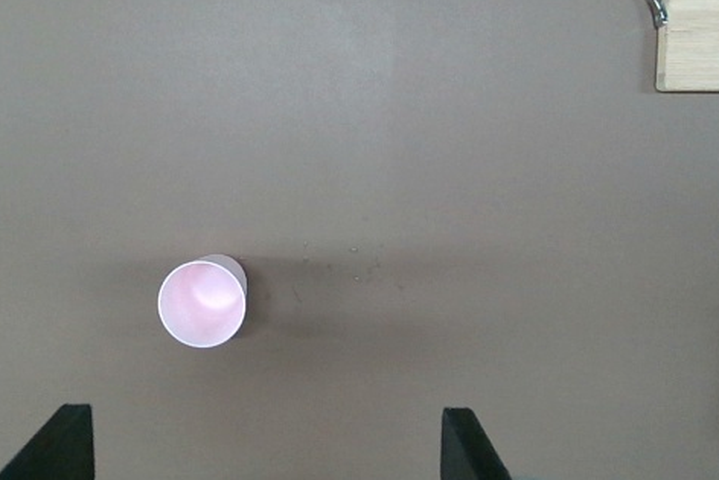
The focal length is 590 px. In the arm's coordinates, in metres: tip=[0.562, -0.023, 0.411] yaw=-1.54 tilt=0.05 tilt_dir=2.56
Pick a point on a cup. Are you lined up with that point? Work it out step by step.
Cup: pixel (203, 296)
Spot straight below the gripper: (311, 203)
Gap right in the picture ≈ -0.108 m
Gap up in the picture ≈ -0.089 m
Picture right, in the arm's axes = (cos(yaw), sin(yaw)) = (cos(-1.54), sin(-1.54)) = (0.031, -1.000)
Picture up, in the arm's axes = (-sin(yaw), cos(yaw)) = (1.000, 0.031)
Move = gap right × picture right + gap up × picture up = -0.108 × (0.031, -1.000) + (-0.089) × (1.000, 0.031) = (-0.092, 0.105) m
Target = tip + move = (0.562, -0.023) + (-0.092, 0.105) = (0.470, 0.082) m
Length of the move = √((-0.092)² + 0.105²) = 0.140 m
Lined up (within 0.02 m)? 0.140 ≥ 0.02, so no
